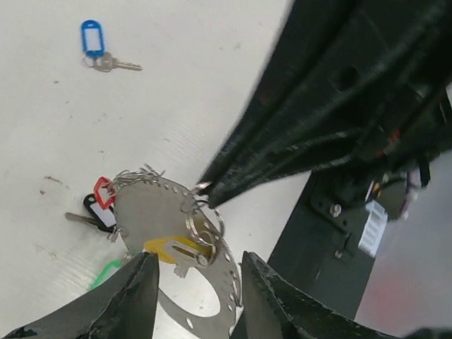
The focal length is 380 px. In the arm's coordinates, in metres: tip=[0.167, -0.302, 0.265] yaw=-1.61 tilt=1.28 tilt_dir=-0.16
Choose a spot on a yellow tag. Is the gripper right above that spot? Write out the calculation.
Yellow tag: at (165, 246)
Where the gripper would land: (102, 319)
Offset right in the image ≈ 0.005 m
Offset up in the image ≈ 0.024 m
Image right, in the arm's axes = (cos(yaw), sin(yaw)) = (cos(-1.61), sin(-1.61)) = (-0.039, -0.999)
Image up, in the arm's axes = (-sin(yaw), cos(yaw)) = (0.999, -0.039)
Move = offset right × image right + offset up × image up = 0.005 × (-0.039, -0.999) + 0.024 × (0.999, -0.039) = (0.024, -0.006) m
Target = tip + move = (0.167, -0.302) + (0.024, -0.006) = (0.191, -0.308) m
Distance to move = √(0.024² + (-0.006)²) = 0.025 m
Lined up (within 0.02 m)? 0.025 ≥ 0.02, so no
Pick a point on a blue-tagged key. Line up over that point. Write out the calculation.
Blue-tagged key: at (93, 43)
Where the gripper would land: (102, 319)
Offset right in the image ≈ -0.045 m
Offset up in the image ≈ 0.294 m
Image right, in the arm's axes = (cos(yaw), sin(yaw)) = (cos(-1.61), sin(-1.61)) = (-0.039, -0.999)
Image up, in the arm's axes = (-sin(yaw), cos(yaw)) = (0.999, -0.039)
Move = offset right × image right + offset up × image up = -0.045 × (-0.039, -0.999) + 0.294 × (0.999, -0.039) = (0.295, 0.033) m
Target = tip + move = (0.167, -0.302) + (0.295, 0.033) = (0.462, -0.269) m
Distance to move = √(0.295² + 0.033²) = 0.297 m
Lined up to begin with (within 0.02 m)? 0.297 ≥ 0.02, so no
